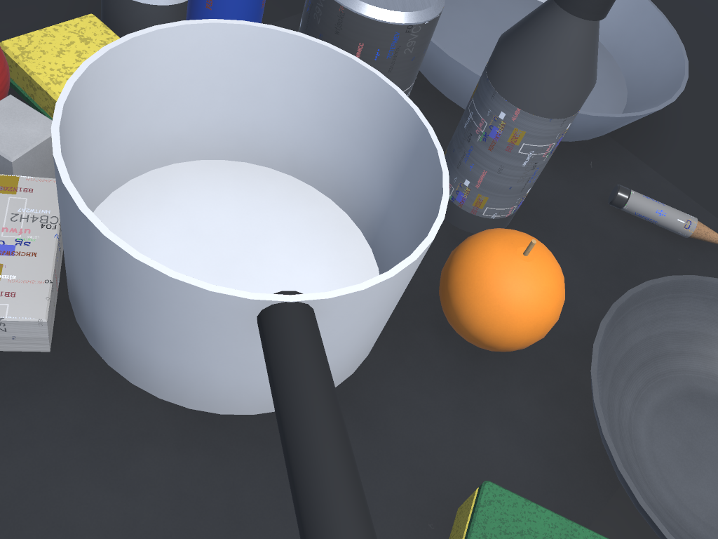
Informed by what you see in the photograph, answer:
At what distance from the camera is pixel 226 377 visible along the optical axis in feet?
1.04

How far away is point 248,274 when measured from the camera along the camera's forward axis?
0.39 m

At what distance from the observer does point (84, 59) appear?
42.8 centimetres

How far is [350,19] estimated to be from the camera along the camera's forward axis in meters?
0.39

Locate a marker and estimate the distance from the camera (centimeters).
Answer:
(660, 214), 50.2 centimeters

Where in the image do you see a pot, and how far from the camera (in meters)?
(251, 210), 0.420 meters

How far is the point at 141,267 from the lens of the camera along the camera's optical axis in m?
0.27

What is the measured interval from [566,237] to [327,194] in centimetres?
15.8

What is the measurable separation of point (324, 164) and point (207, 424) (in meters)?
0.17

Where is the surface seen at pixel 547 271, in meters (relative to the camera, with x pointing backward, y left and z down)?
(-0.373, -0.093, 0.001)

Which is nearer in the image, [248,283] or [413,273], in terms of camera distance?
[413,273]

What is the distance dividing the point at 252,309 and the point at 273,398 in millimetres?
39

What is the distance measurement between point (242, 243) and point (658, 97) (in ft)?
1.12

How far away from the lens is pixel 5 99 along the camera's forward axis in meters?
0.38

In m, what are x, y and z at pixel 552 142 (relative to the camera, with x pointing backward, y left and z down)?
(-0.409, -0.105, -0.069)

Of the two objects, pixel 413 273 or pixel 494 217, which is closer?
pixel 413 273

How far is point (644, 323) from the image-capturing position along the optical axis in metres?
0.42

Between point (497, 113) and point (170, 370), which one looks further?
point (497, 113)

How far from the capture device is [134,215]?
397 mm
